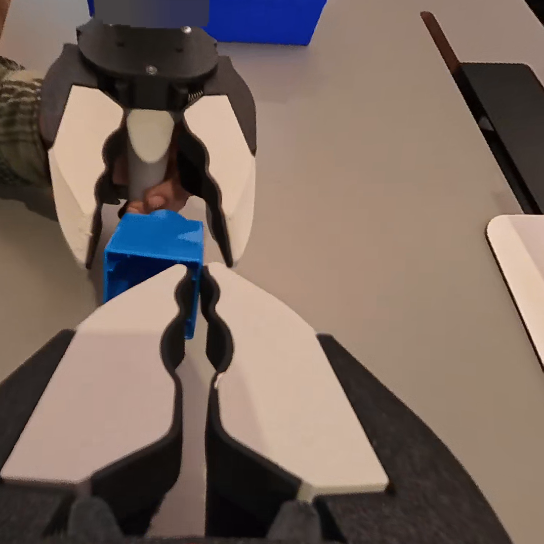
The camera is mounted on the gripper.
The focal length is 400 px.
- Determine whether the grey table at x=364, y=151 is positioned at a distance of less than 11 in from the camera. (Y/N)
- N.
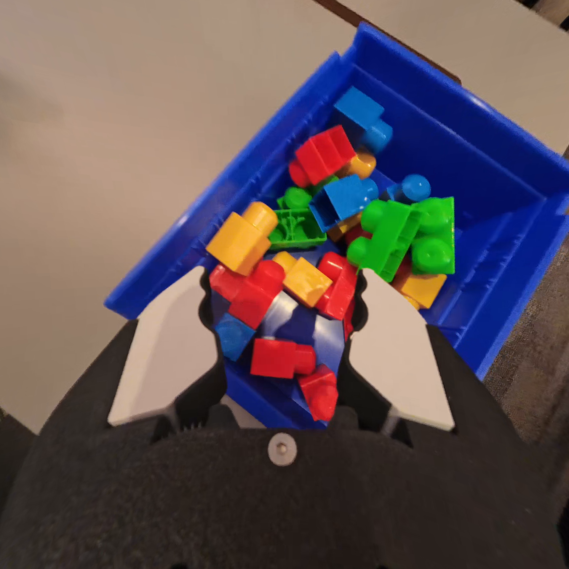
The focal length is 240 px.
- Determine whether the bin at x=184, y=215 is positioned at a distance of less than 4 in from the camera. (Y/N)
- N.
